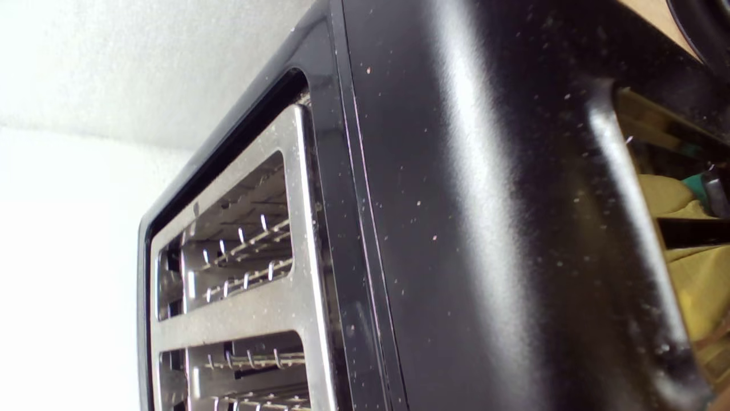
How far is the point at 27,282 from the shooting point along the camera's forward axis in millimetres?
324

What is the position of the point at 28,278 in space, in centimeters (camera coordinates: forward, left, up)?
(32.6, 24.9, -4.8)

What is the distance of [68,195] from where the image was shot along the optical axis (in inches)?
14.65

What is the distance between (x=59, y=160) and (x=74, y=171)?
1.5 centimetres

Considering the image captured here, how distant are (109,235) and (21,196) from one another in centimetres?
7.3

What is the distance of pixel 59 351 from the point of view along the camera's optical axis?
31.5 cm

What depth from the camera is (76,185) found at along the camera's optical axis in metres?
0.380

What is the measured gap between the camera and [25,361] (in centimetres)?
30.0

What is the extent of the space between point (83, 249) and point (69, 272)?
0.074 feet

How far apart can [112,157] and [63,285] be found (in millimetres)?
133

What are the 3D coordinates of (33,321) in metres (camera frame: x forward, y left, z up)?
(0.314, 0.237, -0.078)

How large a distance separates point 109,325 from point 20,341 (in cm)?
5.9

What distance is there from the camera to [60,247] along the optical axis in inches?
13.78

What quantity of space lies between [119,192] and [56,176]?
50 millimetres

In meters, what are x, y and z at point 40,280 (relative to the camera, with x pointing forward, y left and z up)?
(0.330, 0.242, -0.050)

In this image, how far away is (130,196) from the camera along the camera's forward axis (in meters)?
0.403

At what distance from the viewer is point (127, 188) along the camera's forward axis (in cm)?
40.5

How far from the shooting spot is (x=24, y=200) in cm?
35.0
